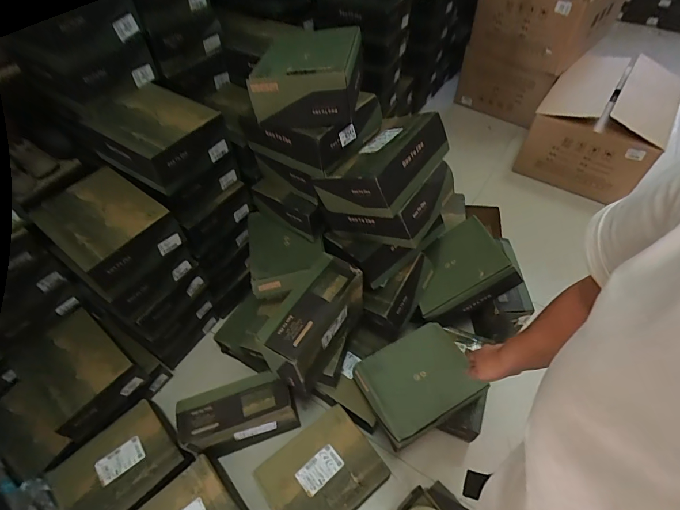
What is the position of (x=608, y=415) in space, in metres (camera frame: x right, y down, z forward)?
(0.140, 0.084, 0.198)

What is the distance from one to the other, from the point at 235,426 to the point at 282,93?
36.36 inches

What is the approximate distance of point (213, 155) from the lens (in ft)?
3.72

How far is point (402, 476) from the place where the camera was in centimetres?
121.8

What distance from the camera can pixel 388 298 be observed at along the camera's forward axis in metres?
1.27

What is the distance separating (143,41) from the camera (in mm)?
1130

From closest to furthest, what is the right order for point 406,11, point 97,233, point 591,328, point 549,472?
point 549,472 < point 591,328 < point 97,233 < point 406,11

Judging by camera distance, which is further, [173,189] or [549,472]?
[173,189]

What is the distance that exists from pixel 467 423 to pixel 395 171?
785 millimetres

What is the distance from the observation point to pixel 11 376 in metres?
1.21

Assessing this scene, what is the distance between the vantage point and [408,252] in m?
1.22

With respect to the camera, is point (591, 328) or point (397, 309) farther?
point (397, 309)

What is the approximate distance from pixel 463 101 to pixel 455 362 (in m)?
1.89

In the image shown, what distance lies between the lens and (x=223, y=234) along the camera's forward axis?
1.33 metres

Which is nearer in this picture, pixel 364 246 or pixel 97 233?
pixel 97 233

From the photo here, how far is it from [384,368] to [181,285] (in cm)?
69.6

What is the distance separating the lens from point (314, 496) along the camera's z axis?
106.3 cm

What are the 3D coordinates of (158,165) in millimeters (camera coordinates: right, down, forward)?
(-464, -229, 965)

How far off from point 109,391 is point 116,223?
542 millimetres

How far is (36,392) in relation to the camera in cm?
122.4

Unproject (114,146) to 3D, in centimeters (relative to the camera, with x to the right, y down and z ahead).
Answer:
(-61.4, -29.6, 103.0)

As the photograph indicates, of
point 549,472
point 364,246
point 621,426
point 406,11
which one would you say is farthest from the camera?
point 406,11

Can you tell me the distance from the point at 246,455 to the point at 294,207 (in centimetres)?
83.3
